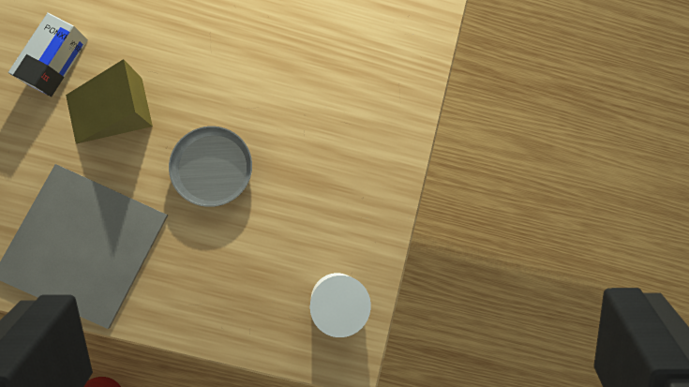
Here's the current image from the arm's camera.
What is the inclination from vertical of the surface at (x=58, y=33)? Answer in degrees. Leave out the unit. 90
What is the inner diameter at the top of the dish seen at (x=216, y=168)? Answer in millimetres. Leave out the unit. 68
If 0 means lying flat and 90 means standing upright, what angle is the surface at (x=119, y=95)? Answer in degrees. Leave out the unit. 40
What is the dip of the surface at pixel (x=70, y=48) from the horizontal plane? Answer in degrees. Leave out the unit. 90
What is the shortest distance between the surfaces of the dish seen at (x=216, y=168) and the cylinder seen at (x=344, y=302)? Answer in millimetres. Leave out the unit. 100
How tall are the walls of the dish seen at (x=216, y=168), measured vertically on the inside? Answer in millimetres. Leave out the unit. 12
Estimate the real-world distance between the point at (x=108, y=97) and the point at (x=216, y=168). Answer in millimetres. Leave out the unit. 105
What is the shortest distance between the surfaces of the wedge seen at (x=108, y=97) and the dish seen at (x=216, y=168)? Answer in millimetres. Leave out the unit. 31
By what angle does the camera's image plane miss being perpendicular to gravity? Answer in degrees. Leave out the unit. 7
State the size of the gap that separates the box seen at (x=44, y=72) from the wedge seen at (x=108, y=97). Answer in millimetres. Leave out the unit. 9
